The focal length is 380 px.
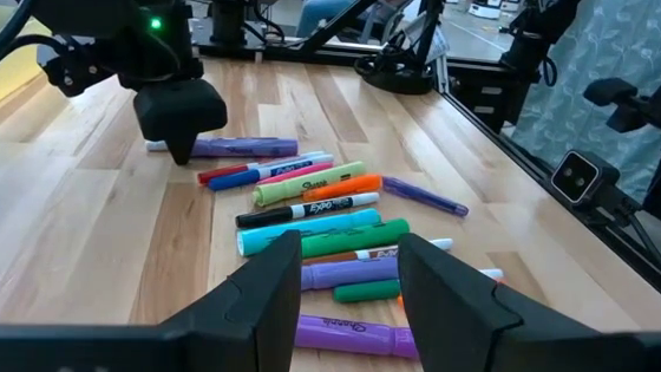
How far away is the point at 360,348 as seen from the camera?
0.232m

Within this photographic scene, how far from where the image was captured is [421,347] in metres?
0.090

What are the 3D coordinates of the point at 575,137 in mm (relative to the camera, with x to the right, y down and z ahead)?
(1677, -331, 2638)

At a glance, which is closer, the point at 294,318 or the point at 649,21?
the point at 294,318

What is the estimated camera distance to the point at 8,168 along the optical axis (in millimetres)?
335

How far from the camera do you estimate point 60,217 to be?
11.59 inches

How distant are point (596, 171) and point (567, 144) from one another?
2.709 m

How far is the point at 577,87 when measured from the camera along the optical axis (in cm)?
260.8

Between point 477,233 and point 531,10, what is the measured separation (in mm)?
655

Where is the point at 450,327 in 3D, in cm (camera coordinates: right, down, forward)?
(2.4, 2.8, 7.5)

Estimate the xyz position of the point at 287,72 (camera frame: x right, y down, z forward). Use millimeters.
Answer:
(-75, -197, 664)

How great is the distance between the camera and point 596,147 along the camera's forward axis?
8.196ft

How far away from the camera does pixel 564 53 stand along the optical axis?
2.689 metres

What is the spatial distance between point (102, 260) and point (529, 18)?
0.876 m

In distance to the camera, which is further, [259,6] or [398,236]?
[259,6]

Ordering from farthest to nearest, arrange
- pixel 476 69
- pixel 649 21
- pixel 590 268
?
pixel 649 21 → pixel 476 69 → pixel 590 268

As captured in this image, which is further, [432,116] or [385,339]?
[432,116]

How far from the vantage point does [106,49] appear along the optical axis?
0.295 m

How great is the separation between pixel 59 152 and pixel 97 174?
58 mm

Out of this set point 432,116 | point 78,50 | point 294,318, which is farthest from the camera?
point 432,116

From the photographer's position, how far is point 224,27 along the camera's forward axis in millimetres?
657

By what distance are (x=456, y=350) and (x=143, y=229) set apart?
284mm

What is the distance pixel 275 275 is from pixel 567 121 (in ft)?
10.288
